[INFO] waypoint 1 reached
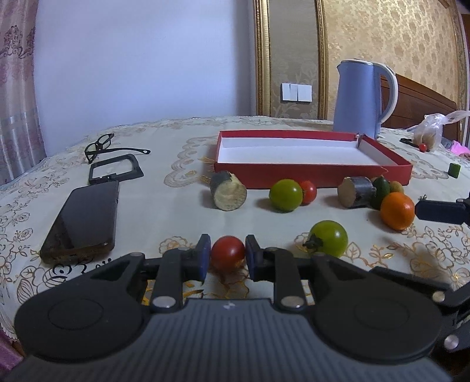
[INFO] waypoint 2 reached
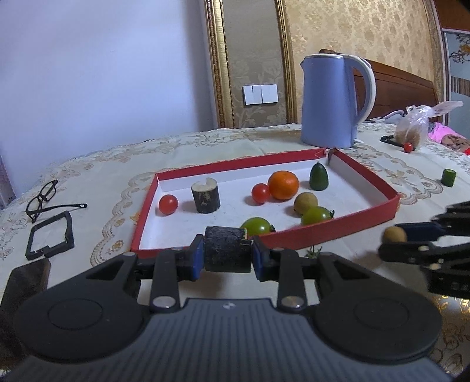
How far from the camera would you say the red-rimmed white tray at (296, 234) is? roughly 19.2 cm
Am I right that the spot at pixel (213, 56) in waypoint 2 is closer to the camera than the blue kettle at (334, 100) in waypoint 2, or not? no
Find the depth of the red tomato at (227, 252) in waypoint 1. roughly 13.4 cm
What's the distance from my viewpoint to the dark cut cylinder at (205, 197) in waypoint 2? roughly 27.5 cm
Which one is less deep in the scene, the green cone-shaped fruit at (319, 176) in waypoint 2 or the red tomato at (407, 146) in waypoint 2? the green cone-shaped fruit
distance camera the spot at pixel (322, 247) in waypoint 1 roughly 14.5 cm
